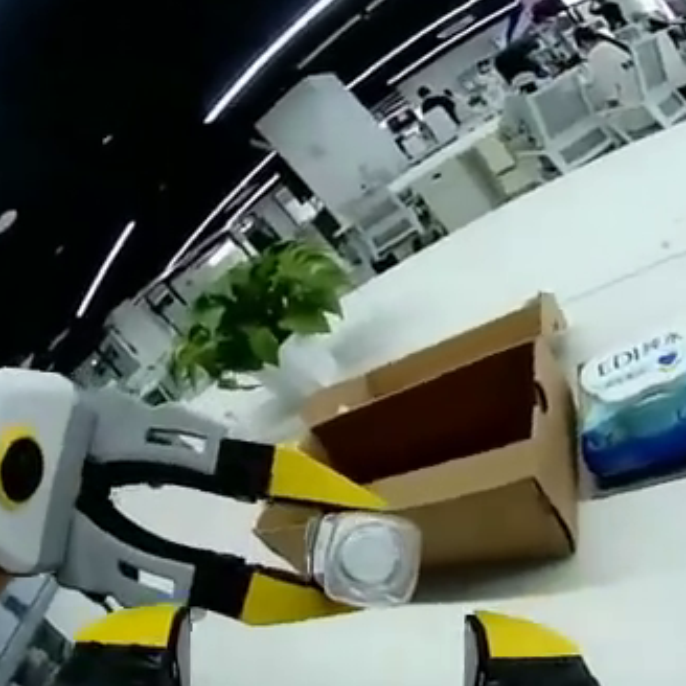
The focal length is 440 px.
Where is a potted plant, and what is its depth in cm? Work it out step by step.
Location: (256, 323)
Opposite edges: (192, 305), (326, 329)
Span in the image = sqrt((326 - 192)**2 + (329 - 305)**2) = 136 px
Physical span ~ 24.3 cm
Depth = focal length * physical span / span in the image = 440 * 24.3 / 136 = 78.6 cm
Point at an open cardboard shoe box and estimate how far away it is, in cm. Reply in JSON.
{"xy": [444, 440], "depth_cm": 44.3}
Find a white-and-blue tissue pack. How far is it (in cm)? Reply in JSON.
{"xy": [666, 404], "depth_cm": 23.4}
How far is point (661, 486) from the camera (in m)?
0.25
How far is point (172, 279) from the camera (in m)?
5.19
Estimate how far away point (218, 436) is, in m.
0.17
